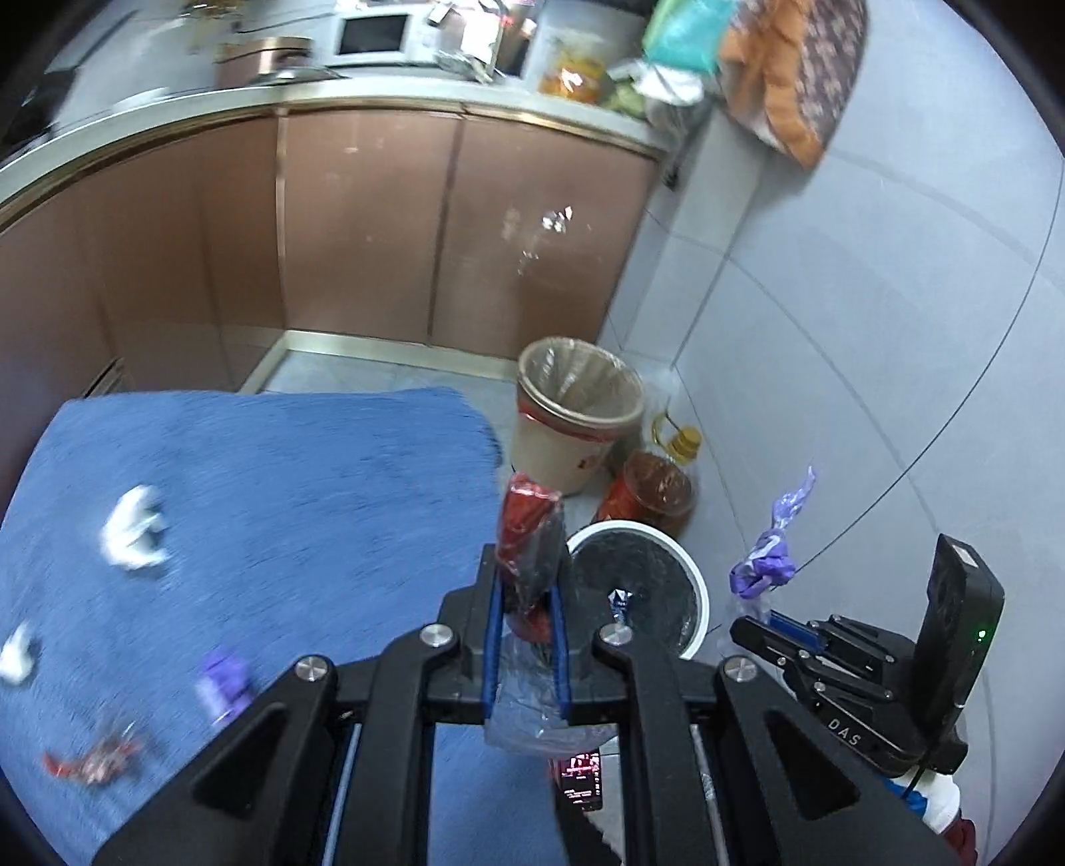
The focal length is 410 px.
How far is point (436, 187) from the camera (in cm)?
77.7
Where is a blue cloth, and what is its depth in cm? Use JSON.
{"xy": [267, 507], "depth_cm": 28.5}
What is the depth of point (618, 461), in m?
0.98
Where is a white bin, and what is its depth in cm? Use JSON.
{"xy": [696, 585], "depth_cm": 56.1}
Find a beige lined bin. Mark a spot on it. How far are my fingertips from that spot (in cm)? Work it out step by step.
Where the fingertips would meet: pixel (526, 555), depth ≈ 13.1 cm
Beige lined bin: pixel (573, 427), depth ≈ 75.9 cm
Forward = object depth − fingertip depth = 75.9 − 13.1 = 62.8 cm
Right of the fingertips ≈ 8.6 cm
Down from the fingertips ≈ -7.5 cm
Distance = √(forward² + right² + down²) = √(62.8² + 8.6² + (-7.5)²) = 63.8 cm
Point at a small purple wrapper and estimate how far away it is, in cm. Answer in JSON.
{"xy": [223, 687], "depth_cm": 18.0}
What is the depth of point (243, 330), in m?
0.79
